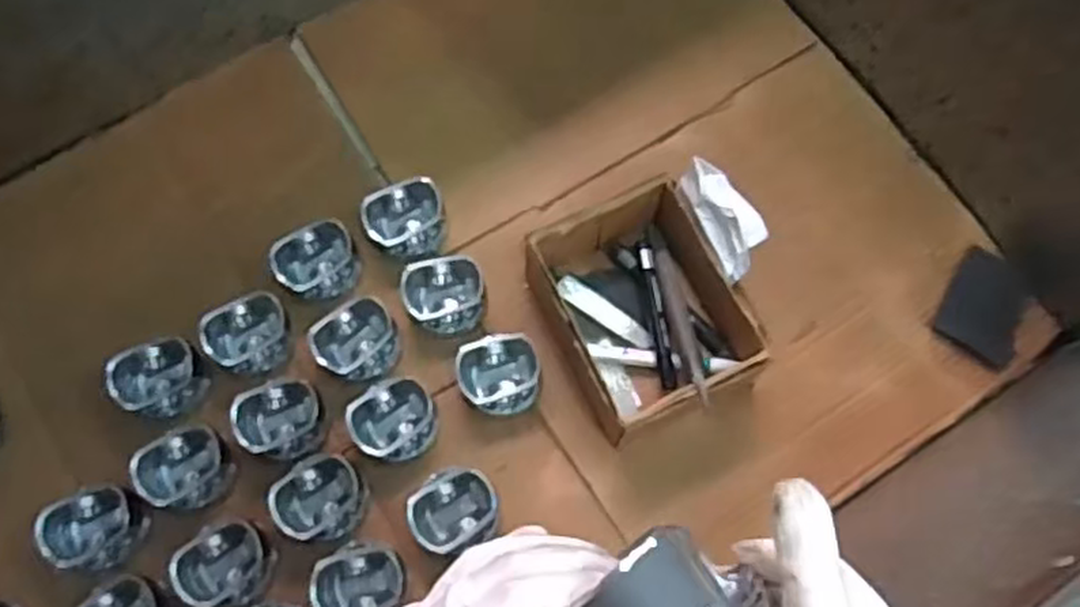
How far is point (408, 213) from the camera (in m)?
0.85
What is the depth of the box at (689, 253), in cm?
82.2
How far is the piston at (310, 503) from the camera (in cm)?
77.6
